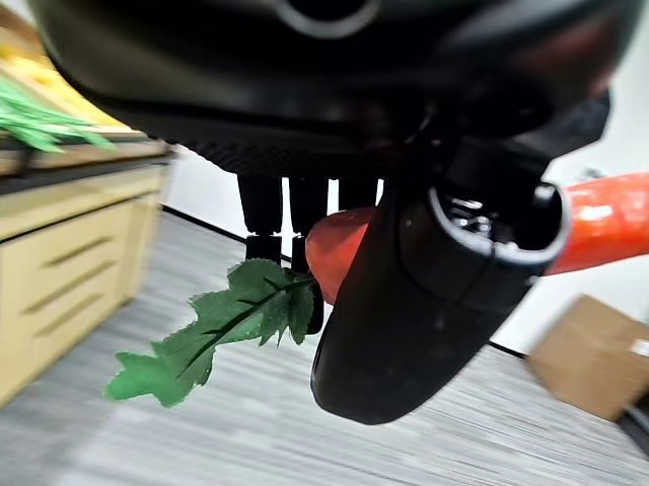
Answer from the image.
Comparing pixel [154, 178] and pixel [356, 235], the smaller distance from the camera belongs to pixel [356, 235].
Between pixel [316, 393] and pixel [457, 76], the lens is nearest to pixel [457, 76].
Comparing pixel [284, 19] and pixel [184, 363], the more distant object is pixel [184, 363].
Relative to the camera, pixel [204, 300] sits at a depth of 12 centimeters.
